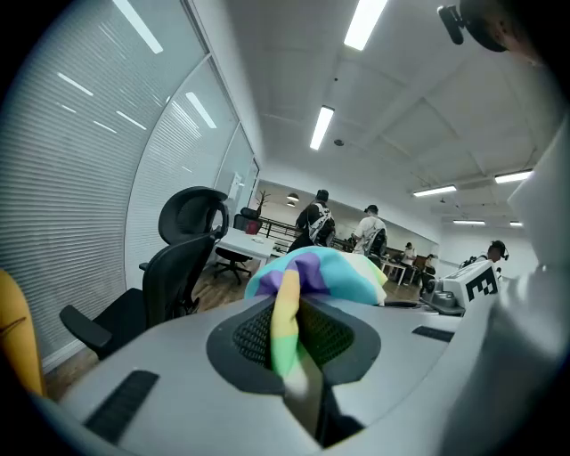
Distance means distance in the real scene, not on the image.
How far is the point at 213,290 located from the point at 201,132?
181.4 centimetres

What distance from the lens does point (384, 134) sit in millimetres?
2315

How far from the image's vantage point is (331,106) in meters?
2.137

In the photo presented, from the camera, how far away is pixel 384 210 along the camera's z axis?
3911 millimetres

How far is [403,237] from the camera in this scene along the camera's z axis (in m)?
4.376

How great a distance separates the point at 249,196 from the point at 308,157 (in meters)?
2.084

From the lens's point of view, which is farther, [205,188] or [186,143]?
[186,143]

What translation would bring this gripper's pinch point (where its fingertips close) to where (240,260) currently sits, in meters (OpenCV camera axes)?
(-0.654, 0.419, 1.733)

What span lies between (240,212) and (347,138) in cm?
318.0

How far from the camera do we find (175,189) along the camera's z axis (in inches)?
39.00

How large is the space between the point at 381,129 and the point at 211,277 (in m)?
4.379

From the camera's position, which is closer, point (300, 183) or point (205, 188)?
point (205, 188)

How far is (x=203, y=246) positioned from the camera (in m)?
0.368

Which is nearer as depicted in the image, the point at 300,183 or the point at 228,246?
the point at 228,246

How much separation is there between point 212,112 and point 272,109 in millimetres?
2054

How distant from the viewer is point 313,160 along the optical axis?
3729 millimetres

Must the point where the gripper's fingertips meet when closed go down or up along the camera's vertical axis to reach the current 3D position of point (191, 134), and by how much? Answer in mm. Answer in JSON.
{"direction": "up", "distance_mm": 904}

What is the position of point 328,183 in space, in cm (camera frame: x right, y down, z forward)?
(125.5, -130.6, 381.5)

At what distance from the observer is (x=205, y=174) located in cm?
136.3

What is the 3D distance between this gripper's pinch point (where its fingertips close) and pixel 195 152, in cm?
154.1

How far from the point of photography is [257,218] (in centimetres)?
229.1

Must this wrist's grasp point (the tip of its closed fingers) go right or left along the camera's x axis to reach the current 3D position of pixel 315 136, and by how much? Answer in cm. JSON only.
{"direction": "right", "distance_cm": 53.6}

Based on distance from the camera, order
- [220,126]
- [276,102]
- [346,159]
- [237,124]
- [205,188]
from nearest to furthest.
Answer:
[205,188] → [220,126] → [237,124] → [276,102] → [346,159]

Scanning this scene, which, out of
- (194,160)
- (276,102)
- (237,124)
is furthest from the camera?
(276,102)

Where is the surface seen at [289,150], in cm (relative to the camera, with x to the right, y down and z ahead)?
(8.6, -230.3, 366.9)

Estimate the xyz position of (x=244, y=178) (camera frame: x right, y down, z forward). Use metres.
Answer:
(-0.855, -1.010, 2.611)

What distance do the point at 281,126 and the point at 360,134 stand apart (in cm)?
195.9
